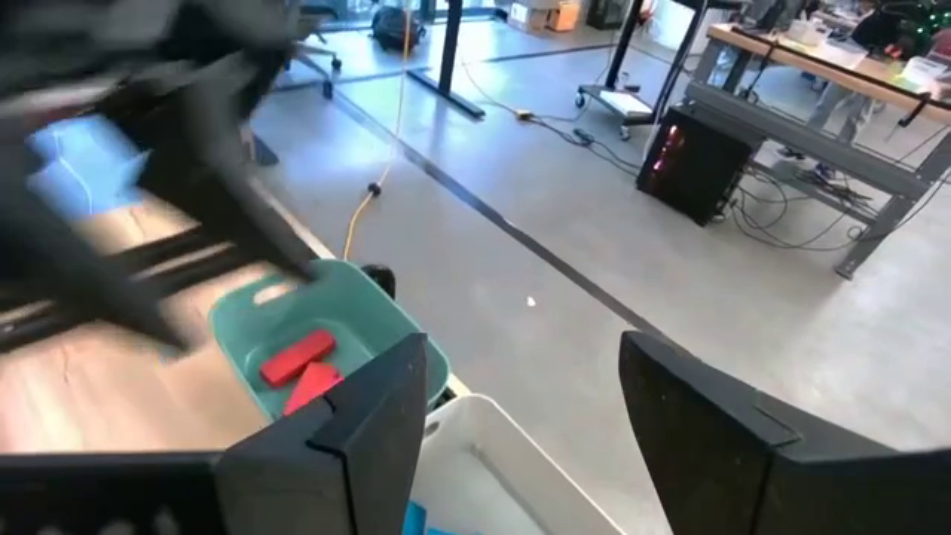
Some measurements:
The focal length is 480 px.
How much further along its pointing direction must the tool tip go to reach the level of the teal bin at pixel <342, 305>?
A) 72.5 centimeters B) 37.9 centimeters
B
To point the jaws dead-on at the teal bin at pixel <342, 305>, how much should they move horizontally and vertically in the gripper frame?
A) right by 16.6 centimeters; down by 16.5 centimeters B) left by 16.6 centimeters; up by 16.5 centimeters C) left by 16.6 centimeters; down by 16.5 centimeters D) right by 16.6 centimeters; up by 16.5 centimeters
C
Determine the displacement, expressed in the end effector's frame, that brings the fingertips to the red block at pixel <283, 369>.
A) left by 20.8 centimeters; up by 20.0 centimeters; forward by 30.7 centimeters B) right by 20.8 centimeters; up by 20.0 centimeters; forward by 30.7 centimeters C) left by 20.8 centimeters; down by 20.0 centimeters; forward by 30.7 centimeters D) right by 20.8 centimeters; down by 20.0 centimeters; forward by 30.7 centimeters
C
